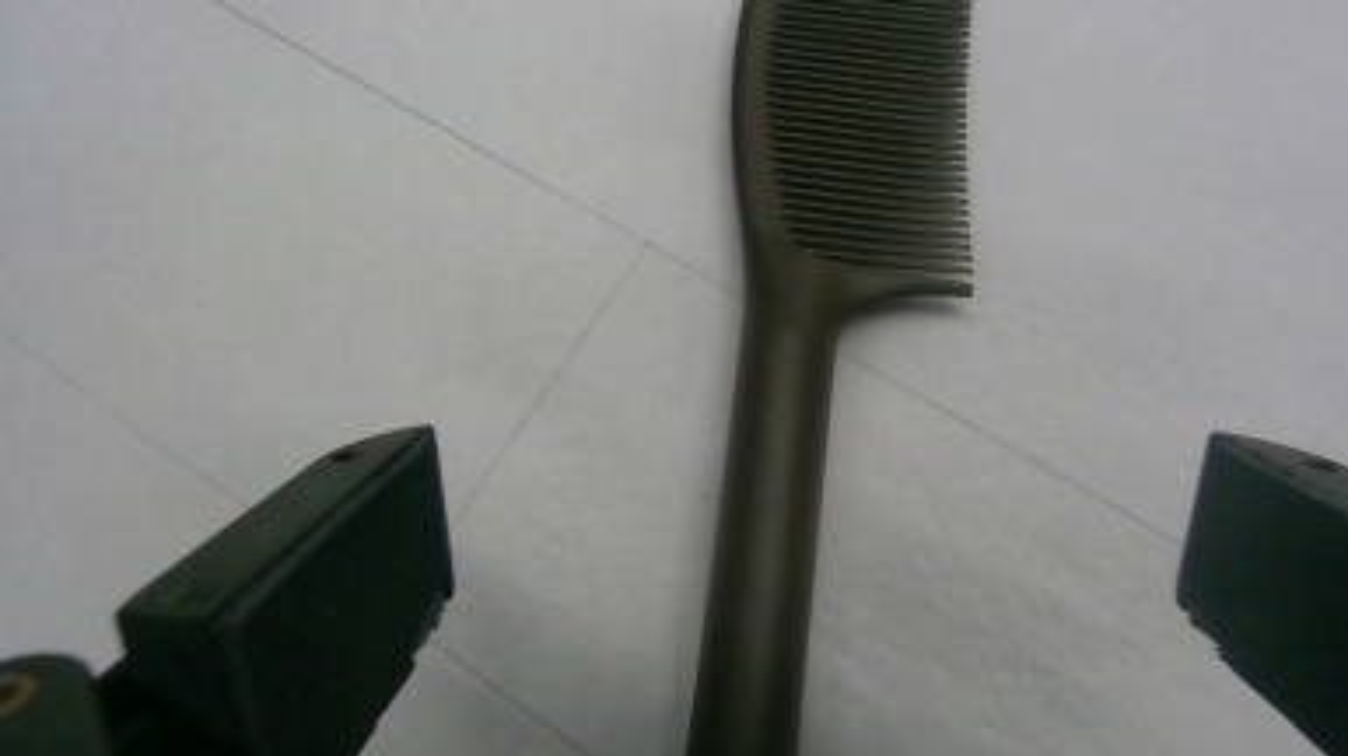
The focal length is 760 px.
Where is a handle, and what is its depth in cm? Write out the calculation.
Location: (754, 638)
Opposite edges: (715, 560), (808, 571)
Apparent size = √((808 − 715)² + (571 − 560)²) = 94 px
True size ≈ 1.7 cm
Distance = focal length × true size / apparent size = 760 × 1.7 / 94 = 13.7 cm
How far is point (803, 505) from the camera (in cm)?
14.0
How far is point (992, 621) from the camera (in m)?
0.144
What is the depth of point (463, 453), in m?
0.157
